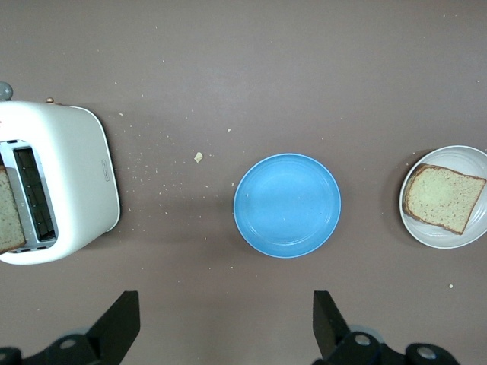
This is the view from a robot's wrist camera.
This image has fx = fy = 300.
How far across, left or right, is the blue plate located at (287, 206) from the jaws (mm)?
88 mm right
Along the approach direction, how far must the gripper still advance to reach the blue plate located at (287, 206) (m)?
0.399 m
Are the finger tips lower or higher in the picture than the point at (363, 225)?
lower
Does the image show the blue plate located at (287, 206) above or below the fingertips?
above
